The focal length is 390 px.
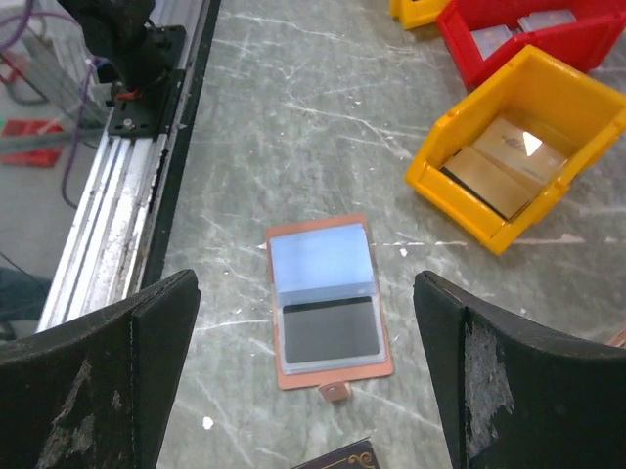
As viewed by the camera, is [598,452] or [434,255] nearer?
[598,452]

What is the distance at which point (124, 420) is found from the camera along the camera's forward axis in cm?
9.2

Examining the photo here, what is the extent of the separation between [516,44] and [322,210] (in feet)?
0.870

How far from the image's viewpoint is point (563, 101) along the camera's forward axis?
387 mm

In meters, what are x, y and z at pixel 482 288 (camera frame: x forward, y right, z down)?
(0.366, 0.155, 0.055)

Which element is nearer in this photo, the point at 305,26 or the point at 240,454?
the point at 240,454

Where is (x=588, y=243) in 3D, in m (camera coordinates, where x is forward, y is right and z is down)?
(0.373, 0.263, 0.012)

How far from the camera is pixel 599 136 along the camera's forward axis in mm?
335

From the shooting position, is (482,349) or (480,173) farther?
(480,173)

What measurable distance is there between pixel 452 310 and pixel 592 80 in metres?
0.375

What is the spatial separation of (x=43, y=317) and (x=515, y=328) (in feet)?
1.528

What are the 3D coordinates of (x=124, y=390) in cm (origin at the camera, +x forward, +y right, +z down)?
(9.3, -4.8, 3.9)

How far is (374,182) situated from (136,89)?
34.3cm

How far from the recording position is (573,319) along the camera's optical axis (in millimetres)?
345

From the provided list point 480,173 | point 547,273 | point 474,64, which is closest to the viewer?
point 547,273

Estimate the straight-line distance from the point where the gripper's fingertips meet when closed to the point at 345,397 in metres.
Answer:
0.229

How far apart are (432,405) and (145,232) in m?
0.349

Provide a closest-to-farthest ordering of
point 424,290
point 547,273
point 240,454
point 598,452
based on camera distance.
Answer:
point 598,452 < point 424,290 < point 240,454 < point 547,273

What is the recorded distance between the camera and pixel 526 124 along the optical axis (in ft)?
1.383

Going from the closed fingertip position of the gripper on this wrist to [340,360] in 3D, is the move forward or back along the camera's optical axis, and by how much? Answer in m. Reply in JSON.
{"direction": "forward", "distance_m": 0.195}

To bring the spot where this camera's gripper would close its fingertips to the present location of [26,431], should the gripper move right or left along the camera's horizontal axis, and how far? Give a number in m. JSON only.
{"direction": "left", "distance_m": 0.045}

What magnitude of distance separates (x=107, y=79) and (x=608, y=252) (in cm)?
65.5

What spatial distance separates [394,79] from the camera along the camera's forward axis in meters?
0.490

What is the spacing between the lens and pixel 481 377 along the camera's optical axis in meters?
0.086

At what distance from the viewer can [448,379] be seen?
108 millimetres

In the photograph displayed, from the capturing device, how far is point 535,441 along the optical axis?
6.8 centimetres

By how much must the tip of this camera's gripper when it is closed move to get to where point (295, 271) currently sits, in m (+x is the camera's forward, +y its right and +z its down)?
(0.230, -0.021, 0.022)
